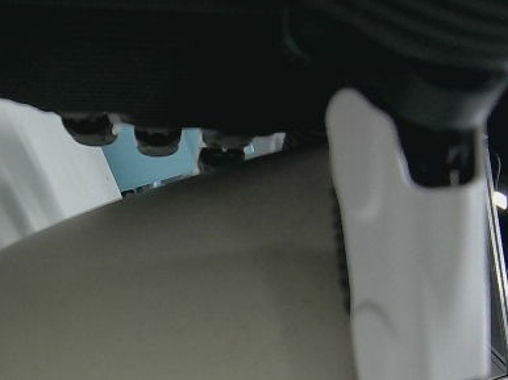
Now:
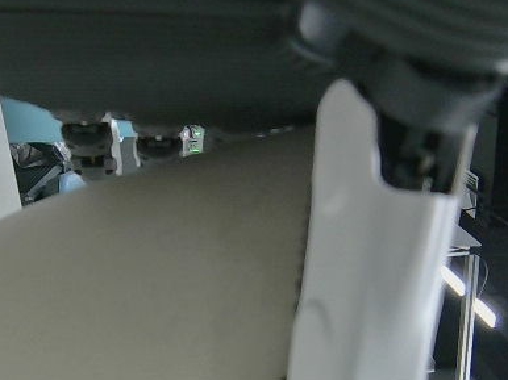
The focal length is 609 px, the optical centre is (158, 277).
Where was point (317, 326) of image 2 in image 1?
moved
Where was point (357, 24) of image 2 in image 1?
on the gripper
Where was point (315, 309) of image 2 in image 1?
moved
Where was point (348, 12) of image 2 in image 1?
on the gripper
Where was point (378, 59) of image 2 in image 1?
on the gripper
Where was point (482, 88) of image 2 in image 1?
on the gripper
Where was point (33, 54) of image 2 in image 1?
on the gripper
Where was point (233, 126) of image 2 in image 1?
on the gripper
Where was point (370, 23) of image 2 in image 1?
on the gripper
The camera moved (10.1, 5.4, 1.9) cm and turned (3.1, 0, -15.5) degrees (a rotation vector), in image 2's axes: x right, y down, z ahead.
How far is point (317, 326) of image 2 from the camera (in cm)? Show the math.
Same point in image 1: it moved, so can't triangulate
Estimated depth: about 8.5 cm
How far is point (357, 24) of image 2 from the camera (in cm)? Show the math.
Same point in image 1: it moves with the camera, so can't triangulate
Estimated depth: about 6.6 cm
